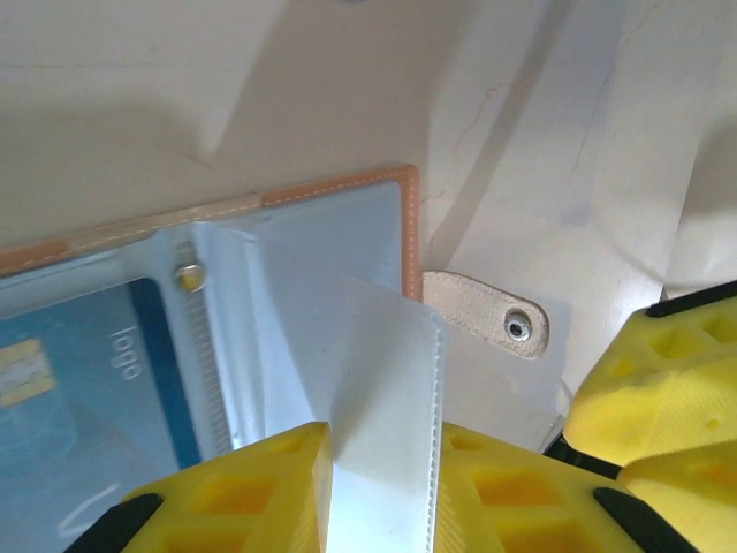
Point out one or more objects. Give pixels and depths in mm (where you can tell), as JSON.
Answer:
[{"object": "clear leaf", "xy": [375, 380]}, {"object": "blue card", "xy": [81, 368], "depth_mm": 86}]

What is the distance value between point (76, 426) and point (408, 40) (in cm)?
13.0

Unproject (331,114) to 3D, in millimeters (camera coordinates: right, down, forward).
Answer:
(-10, -43, 122)

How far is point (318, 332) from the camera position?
9.2cm

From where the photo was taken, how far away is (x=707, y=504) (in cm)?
7.5

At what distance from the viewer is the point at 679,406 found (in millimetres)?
103

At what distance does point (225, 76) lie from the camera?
3.88 inches

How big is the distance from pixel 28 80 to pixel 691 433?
154 millimetres

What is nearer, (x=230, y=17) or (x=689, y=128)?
(x=230, y=17)

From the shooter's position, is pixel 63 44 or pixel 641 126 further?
pixel 641 126

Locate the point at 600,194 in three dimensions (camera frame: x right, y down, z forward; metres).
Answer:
(0.149, -0.052, 0.289)

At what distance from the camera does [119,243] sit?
0.088 metres

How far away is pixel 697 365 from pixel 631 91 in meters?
0.243

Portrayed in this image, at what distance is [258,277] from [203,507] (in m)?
0.053

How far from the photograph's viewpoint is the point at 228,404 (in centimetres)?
11.3

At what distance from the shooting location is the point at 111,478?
9.6cm

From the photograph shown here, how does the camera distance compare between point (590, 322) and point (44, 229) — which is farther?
point (590, 322)

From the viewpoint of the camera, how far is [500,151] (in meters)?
0.187
